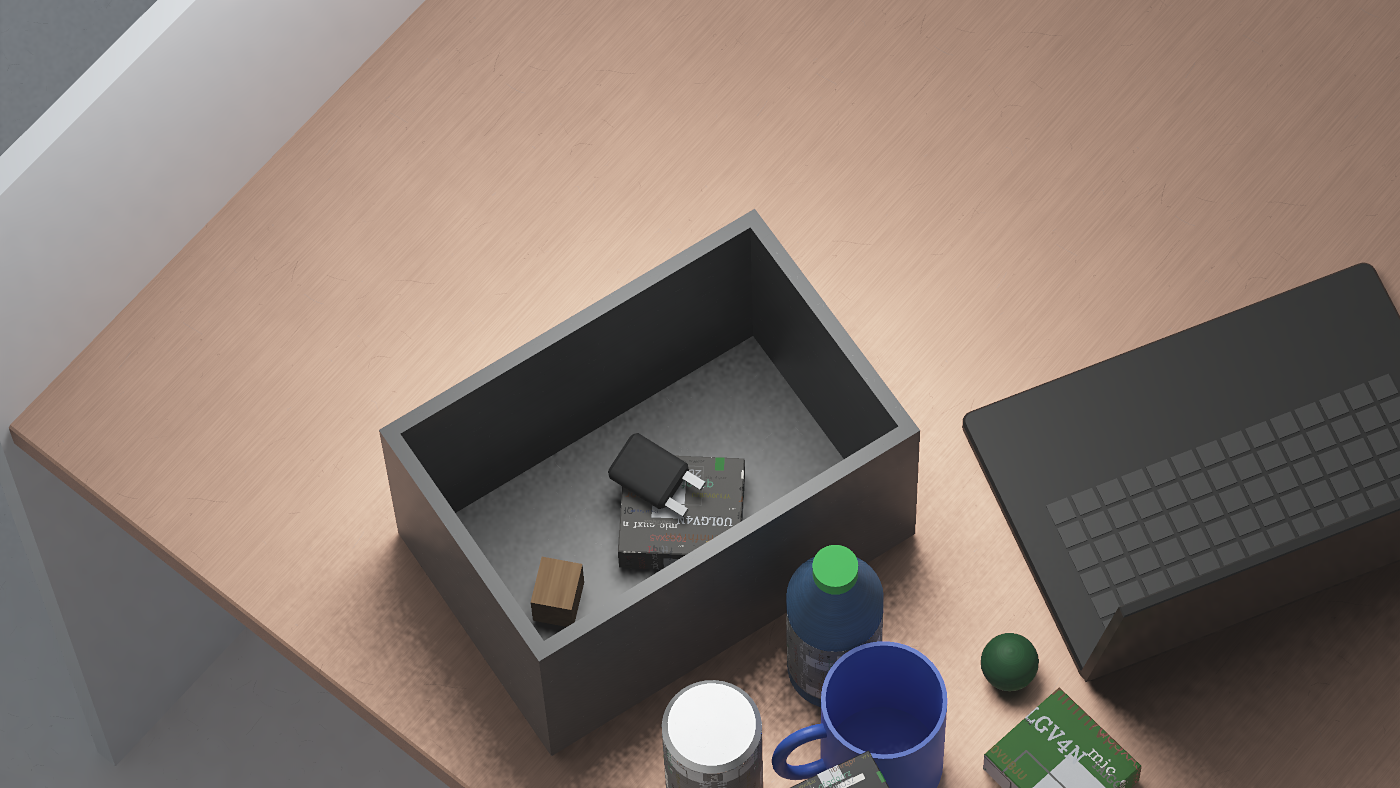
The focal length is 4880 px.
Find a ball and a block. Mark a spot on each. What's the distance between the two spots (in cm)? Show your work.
Ball: pixel (1009, 662), depth ≈ 331.4 cm
Block: pixel (557, 592), depth ≈ 334.7 cm
Difference across the image ≈ 31.1 cm
Depth difference = 334.7 - 331.4 = 3.3 cm
Total distance = √(difference across the image² + depth difference²) = √(31.1² + 3.3²) = 31.3 cm
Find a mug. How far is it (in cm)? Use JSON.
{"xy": [877, 717], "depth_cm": 333.5}
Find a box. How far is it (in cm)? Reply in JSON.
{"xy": [1060, 751], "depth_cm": 329.5}
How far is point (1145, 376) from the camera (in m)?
3.434
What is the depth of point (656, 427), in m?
3.434
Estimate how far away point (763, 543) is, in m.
3.244
